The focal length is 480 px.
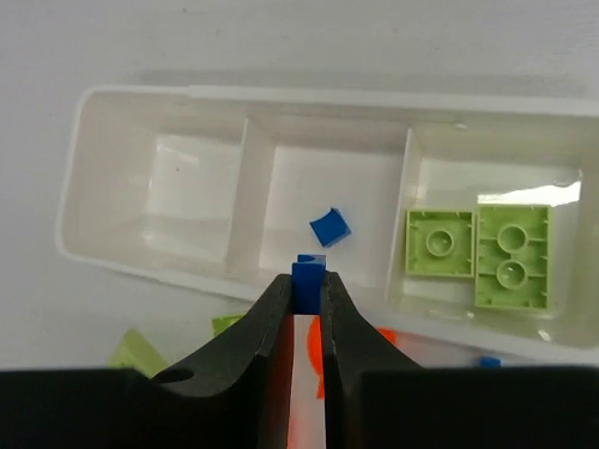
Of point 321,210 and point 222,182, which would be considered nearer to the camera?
point 321,210

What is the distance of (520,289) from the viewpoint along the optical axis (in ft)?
0.677

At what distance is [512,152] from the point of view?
223 mm

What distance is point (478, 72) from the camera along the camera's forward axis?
0.804 ft

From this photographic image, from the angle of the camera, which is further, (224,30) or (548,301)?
(224,30)

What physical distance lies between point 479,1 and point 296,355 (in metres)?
0.220

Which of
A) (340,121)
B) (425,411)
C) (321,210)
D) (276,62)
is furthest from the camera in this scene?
(276,62)

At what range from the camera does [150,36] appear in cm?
33.1

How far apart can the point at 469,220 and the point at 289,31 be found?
16.2cm

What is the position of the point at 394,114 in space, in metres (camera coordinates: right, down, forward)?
(0.042, -0.049, 0.206)

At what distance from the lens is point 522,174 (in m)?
0.229

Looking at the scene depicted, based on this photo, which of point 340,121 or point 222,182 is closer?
point 340,121

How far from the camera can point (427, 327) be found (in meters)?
0.185

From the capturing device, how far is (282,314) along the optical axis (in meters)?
0.109

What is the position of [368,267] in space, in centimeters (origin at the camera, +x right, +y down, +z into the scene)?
(3.7, 2.3, 25.5)

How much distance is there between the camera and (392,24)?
0.871 feet

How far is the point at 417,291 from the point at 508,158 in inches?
3.19

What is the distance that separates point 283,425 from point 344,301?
33 millimetres

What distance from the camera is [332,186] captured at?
267mm

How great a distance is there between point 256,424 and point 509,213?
0.173m

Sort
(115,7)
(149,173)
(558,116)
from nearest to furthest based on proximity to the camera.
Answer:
1. (558,116)
2. (149,173)
3. (115,7)

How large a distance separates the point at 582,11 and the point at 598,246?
12.5cm

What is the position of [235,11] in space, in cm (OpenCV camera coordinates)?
(-4.1, -13.8, 30.7)
